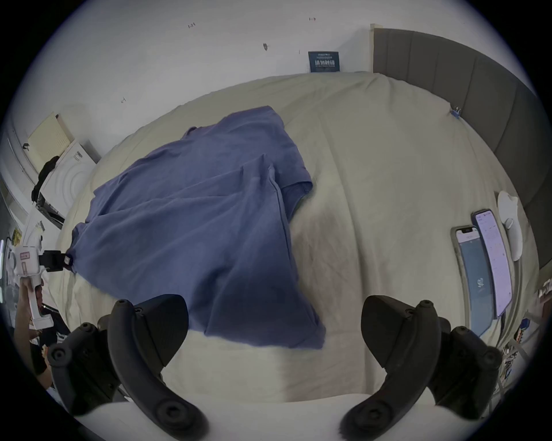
In this photo, does the spot at pixel 256,341 lie less than 68 mm from the point the shot was taken from? (yes/no) no
Is the spot at pixel 310,112 farther from the camera than the spot at pixel 411,159, or is it the other way around? the spot at pixel 310,112
How far away does the spot at pixel 331,97 sit from the point where this was shot? 301 mm
What distance is there between the spot at pixel 354,198 and the spot at pixel 331,97? 305 mm
